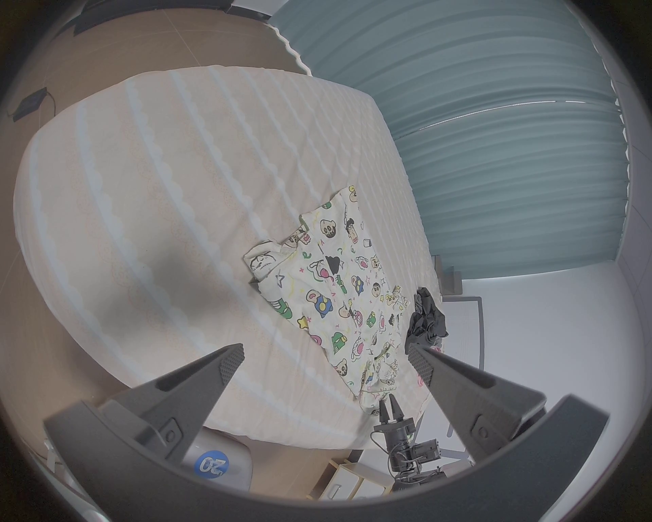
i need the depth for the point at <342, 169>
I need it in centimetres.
approximately 43.5 centimetres

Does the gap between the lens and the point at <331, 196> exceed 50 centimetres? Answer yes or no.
no

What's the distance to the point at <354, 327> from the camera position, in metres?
approximately 0.353 metres

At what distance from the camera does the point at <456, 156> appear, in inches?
approximately 41.0 inches

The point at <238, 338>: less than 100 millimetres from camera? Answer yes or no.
no

